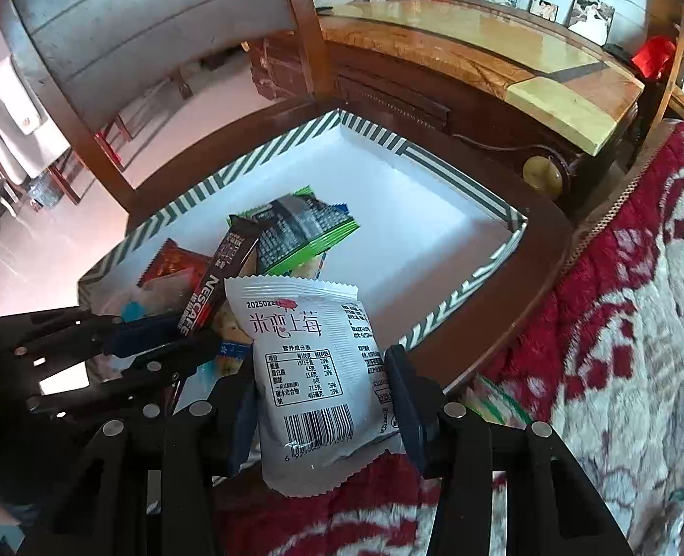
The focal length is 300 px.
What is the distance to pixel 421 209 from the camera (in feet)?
0.805

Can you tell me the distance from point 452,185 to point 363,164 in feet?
0.307

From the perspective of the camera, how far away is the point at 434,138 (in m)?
0.298

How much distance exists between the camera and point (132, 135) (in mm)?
1392

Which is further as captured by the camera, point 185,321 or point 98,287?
point 98,287

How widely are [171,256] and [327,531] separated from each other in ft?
0.769

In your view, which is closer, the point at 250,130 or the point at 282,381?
the point at 282,381

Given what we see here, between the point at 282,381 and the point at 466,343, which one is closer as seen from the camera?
the point at 282,381

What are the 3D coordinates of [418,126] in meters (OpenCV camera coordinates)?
(0.089, -0.172, 0.310)

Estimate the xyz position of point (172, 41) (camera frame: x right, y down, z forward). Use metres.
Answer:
(-0.197, -0.286, 0.238)

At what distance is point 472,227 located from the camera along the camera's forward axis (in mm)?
227

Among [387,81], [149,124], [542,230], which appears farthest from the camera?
[149,124]

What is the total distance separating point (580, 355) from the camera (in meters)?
0.175

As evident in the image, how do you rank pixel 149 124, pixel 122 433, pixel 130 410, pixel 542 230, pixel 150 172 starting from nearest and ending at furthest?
pixel 122 433
pixel 130 410
pixel 542 230
pixel 150 172
pixel 149 124

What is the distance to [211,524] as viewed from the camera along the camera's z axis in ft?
0.131

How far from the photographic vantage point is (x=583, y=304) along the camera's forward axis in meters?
0.199

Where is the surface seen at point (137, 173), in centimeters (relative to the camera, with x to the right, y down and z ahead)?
(-95.3, -49.6, 113.3)

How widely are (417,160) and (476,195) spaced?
6.4 cm

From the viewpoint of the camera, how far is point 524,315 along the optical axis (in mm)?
194

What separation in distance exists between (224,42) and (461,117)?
43.1cm

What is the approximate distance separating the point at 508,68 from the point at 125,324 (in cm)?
62.0

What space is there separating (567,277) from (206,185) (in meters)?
0.345

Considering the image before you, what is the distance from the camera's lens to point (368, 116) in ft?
1.086
